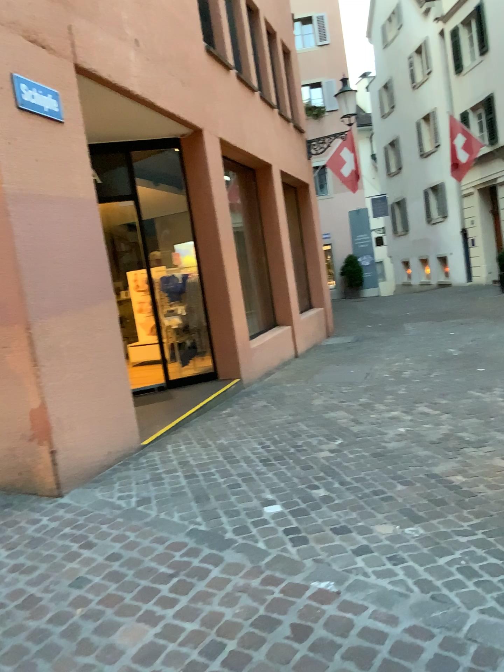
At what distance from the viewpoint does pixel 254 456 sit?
12.6 ft

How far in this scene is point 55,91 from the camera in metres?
3.81

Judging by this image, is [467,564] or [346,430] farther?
[346,430]

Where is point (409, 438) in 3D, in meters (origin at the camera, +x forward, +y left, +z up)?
(4.07, -1.15, -0.80)

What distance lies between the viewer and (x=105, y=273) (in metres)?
4.17

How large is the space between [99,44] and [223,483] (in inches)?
136

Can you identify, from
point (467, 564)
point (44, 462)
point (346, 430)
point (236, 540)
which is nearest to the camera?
point (467, 564)

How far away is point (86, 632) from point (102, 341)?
227 cm

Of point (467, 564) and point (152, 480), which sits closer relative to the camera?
point (467, 564)

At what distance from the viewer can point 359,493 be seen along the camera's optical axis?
9.98ft

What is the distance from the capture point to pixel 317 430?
4.42 metres

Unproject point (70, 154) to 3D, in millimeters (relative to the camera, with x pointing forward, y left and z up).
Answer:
(3875, 1244, 1202)

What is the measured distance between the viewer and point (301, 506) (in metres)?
2.91

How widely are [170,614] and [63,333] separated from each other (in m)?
2.07

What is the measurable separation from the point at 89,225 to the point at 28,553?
227 cm

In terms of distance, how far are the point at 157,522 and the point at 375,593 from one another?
123 cm

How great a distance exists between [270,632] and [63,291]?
2.53 m

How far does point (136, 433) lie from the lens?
4484 mm

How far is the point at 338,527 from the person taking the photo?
8.65ft

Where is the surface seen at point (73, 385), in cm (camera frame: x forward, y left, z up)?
(369, 117, -38)

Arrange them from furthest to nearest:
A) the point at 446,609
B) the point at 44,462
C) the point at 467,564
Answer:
the point at 44,462, the point at 467,564, the point at 446,609

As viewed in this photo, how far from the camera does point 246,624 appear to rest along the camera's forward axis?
1.98 metres

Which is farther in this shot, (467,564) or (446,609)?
(467,564)
